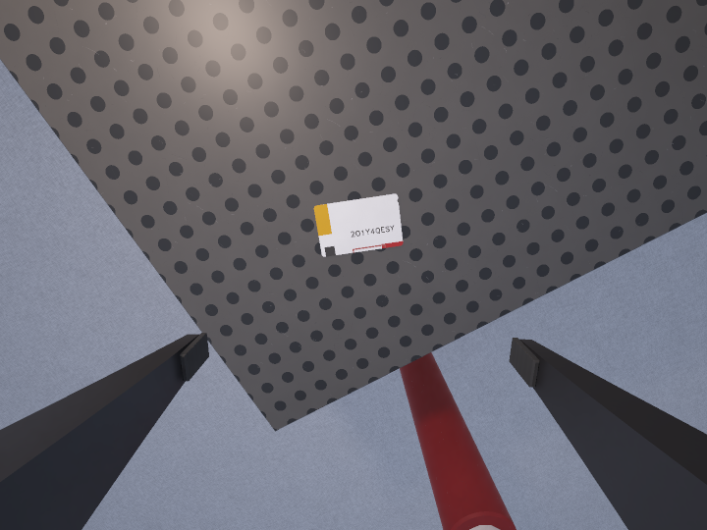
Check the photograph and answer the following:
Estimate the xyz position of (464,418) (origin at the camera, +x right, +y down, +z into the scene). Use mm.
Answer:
(458, 632, 1417)

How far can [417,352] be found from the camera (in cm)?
39.3

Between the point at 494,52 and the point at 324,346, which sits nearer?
the point at 494,52

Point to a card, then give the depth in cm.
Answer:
(358, 225), 35.5 cm

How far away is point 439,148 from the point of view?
1.111 ft

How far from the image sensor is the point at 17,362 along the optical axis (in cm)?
132.2

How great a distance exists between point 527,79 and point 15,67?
1.554 feet

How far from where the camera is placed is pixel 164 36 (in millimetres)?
311

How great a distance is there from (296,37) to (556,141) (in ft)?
0.875

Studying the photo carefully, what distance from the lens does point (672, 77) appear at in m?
0.326

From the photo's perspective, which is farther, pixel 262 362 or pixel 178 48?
pixel 262 362

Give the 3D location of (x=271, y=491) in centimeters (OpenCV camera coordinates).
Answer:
(-35.5, 97.9, 149.1)

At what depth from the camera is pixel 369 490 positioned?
4.917 feet

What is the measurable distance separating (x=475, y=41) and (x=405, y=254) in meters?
0.208

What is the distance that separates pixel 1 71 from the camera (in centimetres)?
107.6

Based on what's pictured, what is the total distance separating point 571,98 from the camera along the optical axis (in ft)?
1.081

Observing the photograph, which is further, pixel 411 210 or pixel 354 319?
pixel 354 319

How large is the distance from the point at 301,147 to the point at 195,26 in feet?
0.451
